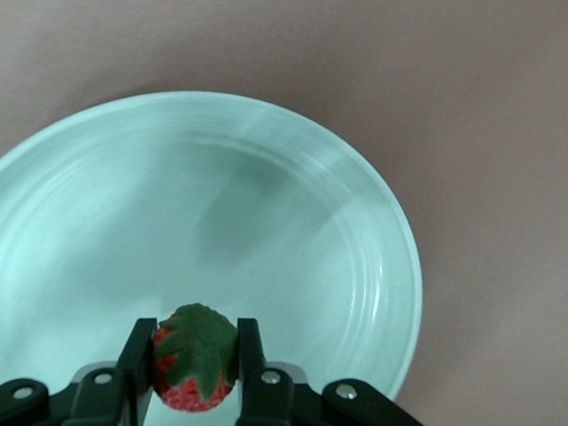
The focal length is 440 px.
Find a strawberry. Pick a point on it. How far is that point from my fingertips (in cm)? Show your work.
Where the fingertips would meet: pixel (195, 343), depth ≈ 16.4 cm
Strawberry: pixel (192, 366), depth ≈ 13.2 cm
Ahead = object depth − fingertip depth = 13.2 − 16.4 = -3.2 cm
Right of the fingertips ≈ 0.1 cm
Down from the fingertips ≈ -0.6 cm
Total distance = √(ahead² + right² + down²) = √((-3.2)² + 0.1² + (-0.6)²) = 3.3 cm
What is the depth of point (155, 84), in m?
0.168
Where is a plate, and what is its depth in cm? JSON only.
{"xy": [29, 241], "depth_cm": 16.8}
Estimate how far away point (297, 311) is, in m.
0.197
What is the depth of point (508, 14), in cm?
18.6
